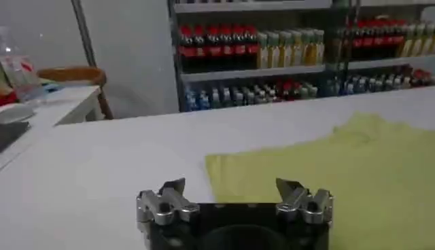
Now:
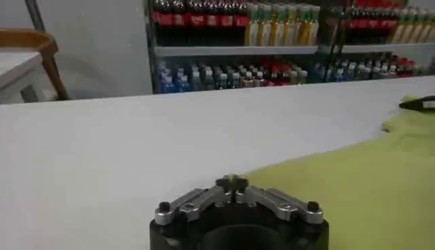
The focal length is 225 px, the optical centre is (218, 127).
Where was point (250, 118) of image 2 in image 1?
[241, 126]
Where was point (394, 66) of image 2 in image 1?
[408, 78]
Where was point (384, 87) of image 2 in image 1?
[356, 100]
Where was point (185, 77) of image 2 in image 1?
[206, 98]
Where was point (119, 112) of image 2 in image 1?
[156, 125]
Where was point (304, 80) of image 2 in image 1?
[314, 95]
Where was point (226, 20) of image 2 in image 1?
[240, 48]
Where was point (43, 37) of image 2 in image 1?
[96, 71]
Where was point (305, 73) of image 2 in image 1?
[315, 89]
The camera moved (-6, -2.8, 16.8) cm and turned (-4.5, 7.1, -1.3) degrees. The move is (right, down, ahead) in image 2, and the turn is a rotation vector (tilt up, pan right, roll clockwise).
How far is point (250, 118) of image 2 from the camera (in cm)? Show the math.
Match in image 1: (241, 126)
Lens distortion: small
Without the rotation = (241, 126) rotated by (4.5, -7.1, 1.3) degrees = (213, 109)
Shift in x = 213 - 250 = -37 px
Pixels from centre = 213 - 218 = -5 px
Depth = (focal length * move right - pixels from centre * move ahead) / shift = (225 * (-6) - (-5) * 16.8) / (-37) = (-1350 - (-84)) / (-37) = -1266 / (-37) = 34.2 cm
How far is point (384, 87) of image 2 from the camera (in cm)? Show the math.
Match in image 1: (356, 100)
Lens distortion: small
Without the rotation = (356, 100) rotated by (4.5, -7.1, 1.3) degrees = (322, 87)
Shift in x = 322 - 384 = -62 px
Pixels from centre = 322 - 218 = 104 px
Depth = (focal length * move right - pixels from centre * move ahead) / shift = (225 * (-6) - 104 * 16.8) / (-62) = (-1350 - 1747.2) / (-62) = -3097.2 / (-62) = 50.0 cm
